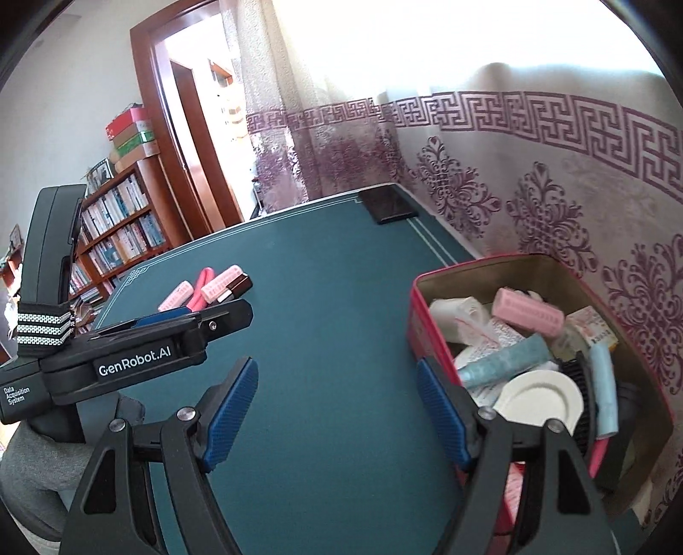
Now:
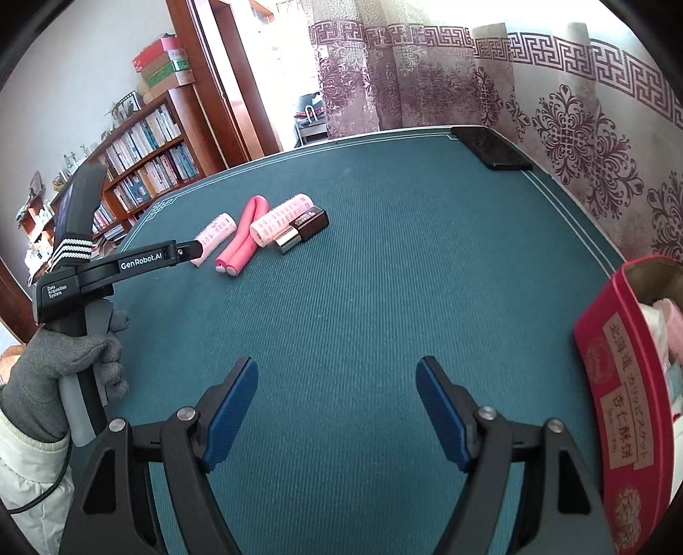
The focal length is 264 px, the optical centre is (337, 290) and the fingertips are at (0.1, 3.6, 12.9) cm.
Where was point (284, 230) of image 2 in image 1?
[222, 291]
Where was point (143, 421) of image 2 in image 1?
[143, 421]
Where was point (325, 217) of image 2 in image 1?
[249, 280]
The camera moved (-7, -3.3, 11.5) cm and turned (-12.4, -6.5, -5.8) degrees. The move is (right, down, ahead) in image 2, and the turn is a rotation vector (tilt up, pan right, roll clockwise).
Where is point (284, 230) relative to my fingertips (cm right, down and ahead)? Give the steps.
Same point in image 1: (222, 291)
Lens distortion: too large to triangulate
Depth ≈ 25.3 cm
Right of the camera ≈ -5.3 cm
Down from the camera ≈ -6.0 cm
From the fingertips = (right, down, depth) - fingertips = (-5.3, -6.0, 25.3) - (0.1, 3.6, 12.9) = (-5.4, -9.6, 12.4) cm
Is that point where the fingertips would close? no
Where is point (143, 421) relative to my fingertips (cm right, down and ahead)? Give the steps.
Same point in image 1: (143, 421)
Lens distortion: large, but it mostly cancels out here
Without the rotation = (143, 421) rotated by (12.4, 6.5, 5.8) degrees = (189, 334)
Shift in y = 334 - 421 = -87 px
Pixels from centre = 334 - 290 = 44 px
Depth = (focal length · move down - pixels from centre · move ahead) / shift = (264 · (-3.3) - 44 · 11.5) / (-87) = (-871.2 - 506) / (-87) = -1377.2 / (-87) = 15.8 cm
Right of the camera ≈ -16.6 cm
Down from the camera ≈ 11.1 cm
From the fingertips = (right, down, depth) - fingertips = (-16.6, 11.1, 15.8) - (0.1, 3.6, 12.9) = (-16.7, 7.5, 2.9) cm
Is that point where the fingertips would close? no
